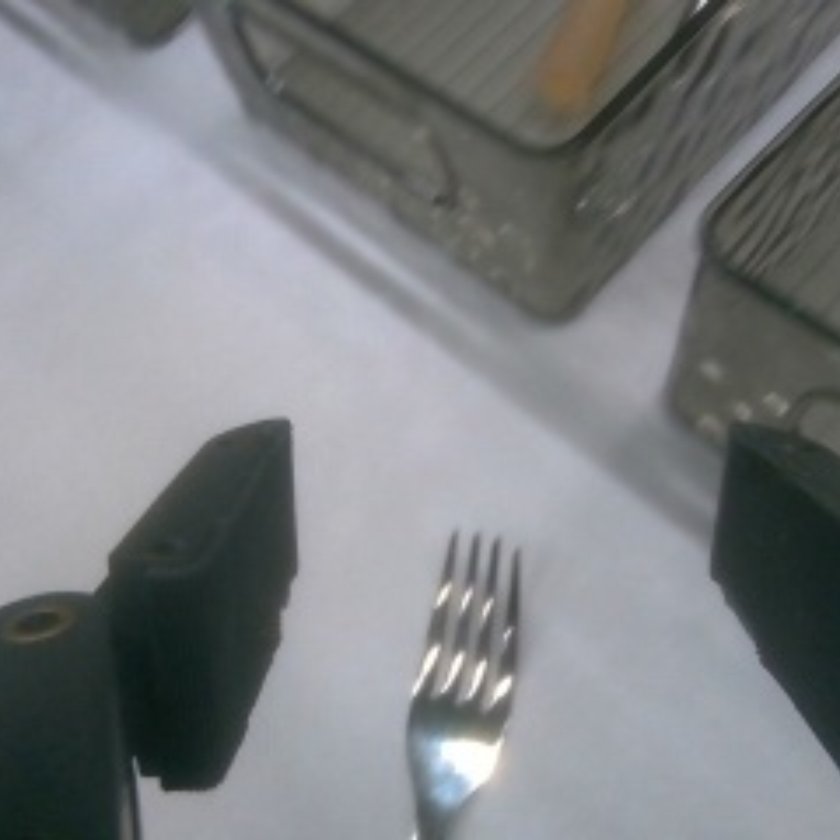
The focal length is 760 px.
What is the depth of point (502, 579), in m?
0.200
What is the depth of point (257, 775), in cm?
19.1
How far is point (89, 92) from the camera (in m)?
0.290
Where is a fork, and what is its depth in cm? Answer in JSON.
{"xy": [467, 677], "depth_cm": 19.1}
